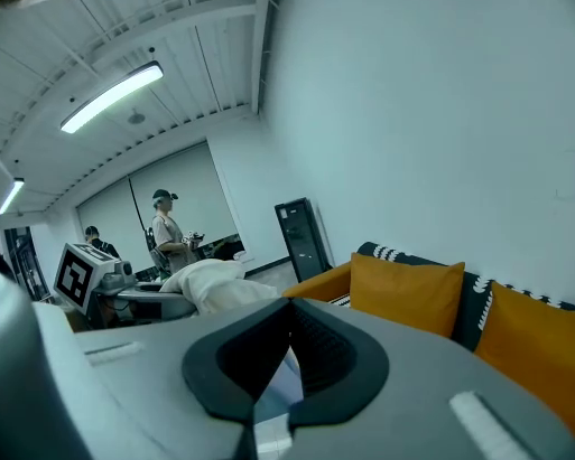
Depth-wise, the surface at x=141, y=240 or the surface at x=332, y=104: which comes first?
the surface at x=332, y=104
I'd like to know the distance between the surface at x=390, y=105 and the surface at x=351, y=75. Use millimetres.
321 millimeters
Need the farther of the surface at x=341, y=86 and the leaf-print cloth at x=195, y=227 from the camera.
no leaf-print cloth in this image
